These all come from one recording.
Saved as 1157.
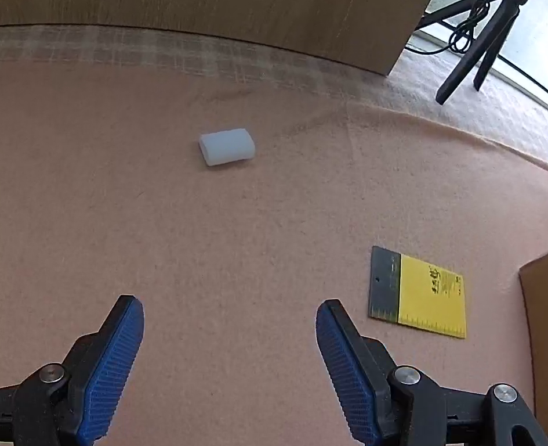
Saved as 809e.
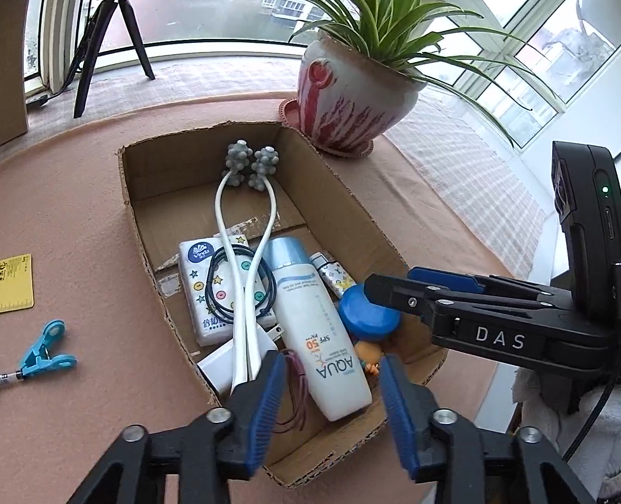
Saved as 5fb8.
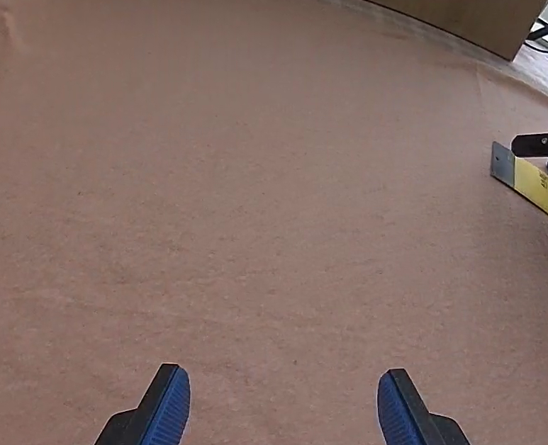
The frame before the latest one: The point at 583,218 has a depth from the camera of 8.1 cm.
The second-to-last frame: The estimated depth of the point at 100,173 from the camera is 23.6 cm.
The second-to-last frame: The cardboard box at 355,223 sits 24.9 cm from the camera.
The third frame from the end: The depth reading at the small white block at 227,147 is 20.7 cm.
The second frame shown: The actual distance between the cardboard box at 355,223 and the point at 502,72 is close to 149.8 cm.
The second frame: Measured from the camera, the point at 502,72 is 104.7 cm away.
